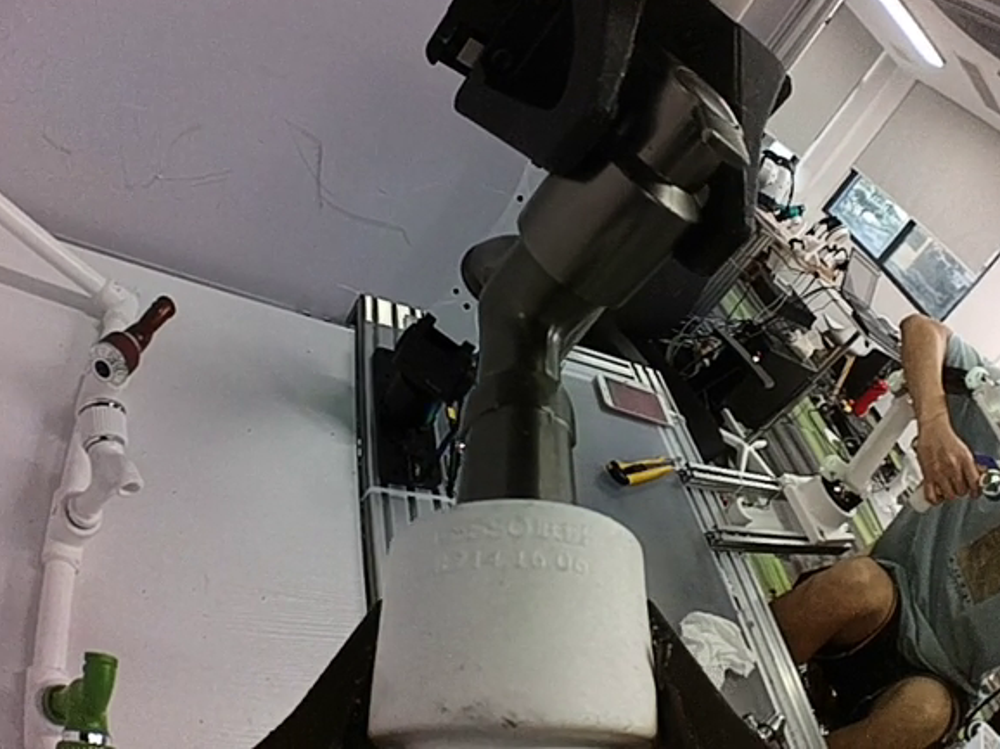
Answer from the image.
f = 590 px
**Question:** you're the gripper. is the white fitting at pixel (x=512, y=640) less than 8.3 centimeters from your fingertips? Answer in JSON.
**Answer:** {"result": true}

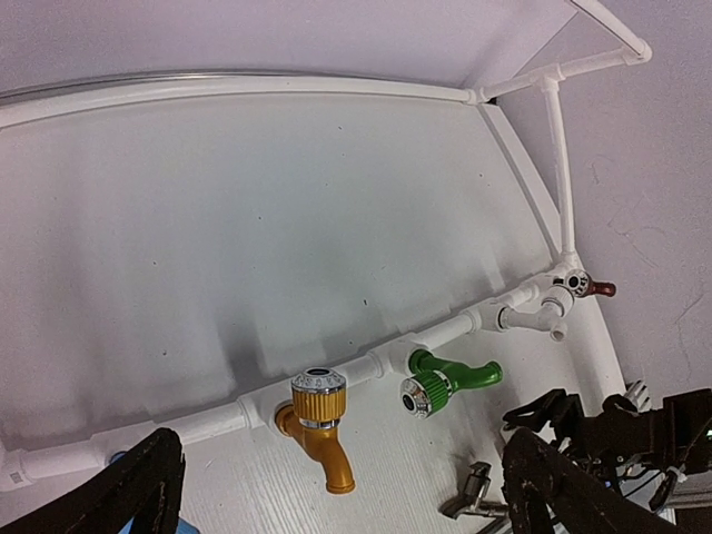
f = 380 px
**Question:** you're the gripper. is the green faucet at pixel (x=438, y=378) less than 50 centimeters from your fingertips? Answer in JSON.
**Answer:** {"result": true}

